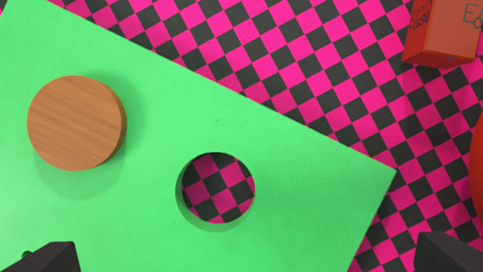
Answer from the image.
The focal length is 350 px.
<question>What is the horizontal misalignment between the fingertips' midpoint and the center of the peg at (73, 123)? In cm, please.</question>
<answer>Approximately 7.6 centimetres</answer>
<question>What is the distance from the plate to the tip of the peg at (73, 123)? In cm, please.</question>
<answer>Approximately 0.6 centimetres</answer>
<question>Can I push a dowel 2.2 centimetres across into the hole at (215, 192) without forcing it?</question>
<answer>Yes</answer>
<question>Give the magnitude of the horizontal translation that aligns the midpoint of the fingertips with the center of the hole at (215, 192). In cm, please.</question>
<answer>Approximately 1.7 centimetres</answer>
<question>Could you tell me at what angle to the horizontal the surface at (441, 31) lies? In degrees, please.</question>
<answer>Approximately 0°</answer>
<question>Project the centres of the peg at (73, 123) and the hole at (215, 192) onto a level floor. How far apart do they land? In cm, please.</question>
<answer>Approximately 5.9 centimetres</answer>
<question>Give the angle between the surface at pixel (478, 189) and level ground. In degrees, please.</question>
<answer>Approximately 76°</answer>
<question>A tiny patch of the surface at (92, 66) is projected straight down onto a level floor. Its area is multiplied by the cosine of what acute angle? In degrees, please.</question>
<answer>Approximately 0°</answer>
